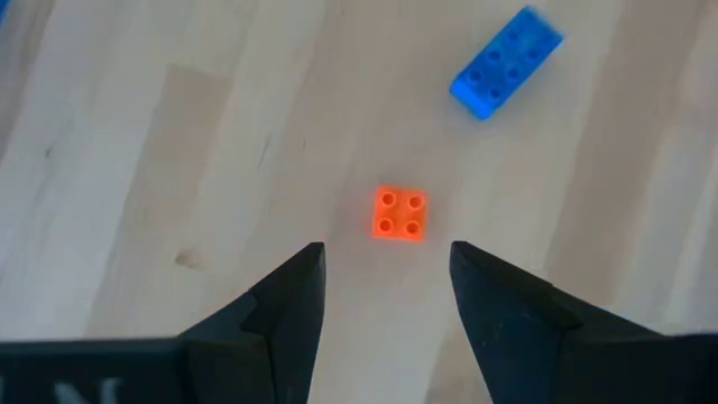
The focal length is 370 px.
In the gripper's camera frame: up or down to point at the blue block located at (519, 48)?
up
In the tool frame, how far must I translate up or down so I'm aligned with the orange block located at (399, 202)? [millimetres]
down by 24
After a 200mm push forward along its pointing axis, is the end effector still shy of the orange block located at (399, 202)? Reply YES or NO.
NO
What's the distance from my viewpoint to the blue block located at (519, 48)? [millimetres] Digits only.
221
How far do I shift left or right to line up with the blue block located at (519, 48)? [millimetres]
right by 88
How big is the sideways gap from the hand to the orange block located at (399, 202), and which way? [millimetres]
right by 15
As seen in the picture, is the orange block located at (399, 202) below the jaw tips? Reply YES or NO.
NO
